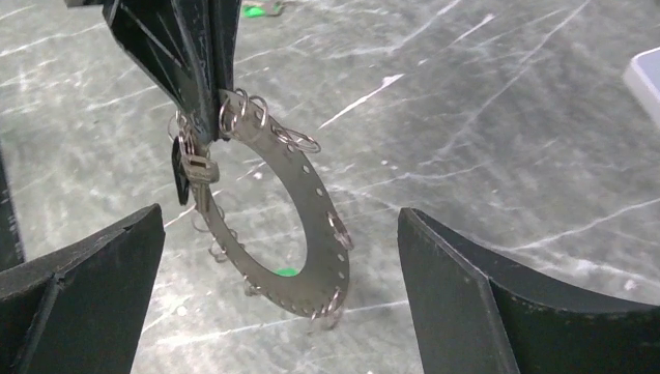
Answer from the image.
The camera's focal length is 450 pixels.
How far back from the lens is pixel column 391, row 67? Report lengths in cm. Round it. around 46 centimeters
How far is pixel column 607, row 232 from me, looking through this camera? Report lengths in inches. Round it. around 14 inches
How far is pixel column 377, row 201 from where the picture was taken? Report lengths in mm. around 407 millimeters
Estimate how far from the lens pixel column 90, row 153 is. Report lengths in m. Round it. around 0.49 meters
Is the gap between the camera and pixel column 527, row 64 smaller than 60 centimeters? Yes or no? yes
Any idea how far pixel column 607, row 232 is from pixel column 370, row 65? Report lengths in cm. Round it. around 26 centimeters
